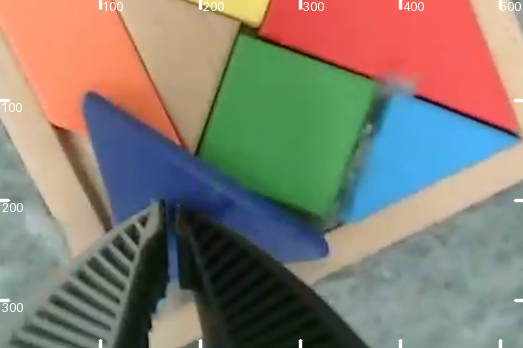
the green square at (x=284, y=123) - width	4 centimeters
